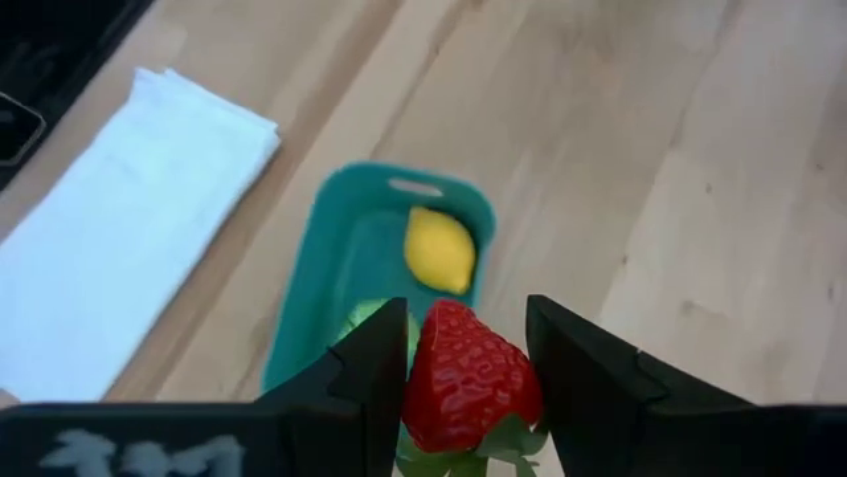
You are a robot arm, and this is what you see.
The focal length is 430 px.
Query: If two balls were rolled at equal speed straight from the camera, one to the red strawberry seen at [471, 386] and one to the yellow lemon, which object would be hit later, the red strawberry seen at [471, 386] or the yellow lemon?
Result: The yellow lemon.
Query: If this scene were split into depth-ordered layers for compositing, would the layer for the red strawberry seen at [471, 386] sit below the layer for the yellow lemon?
Result: No.
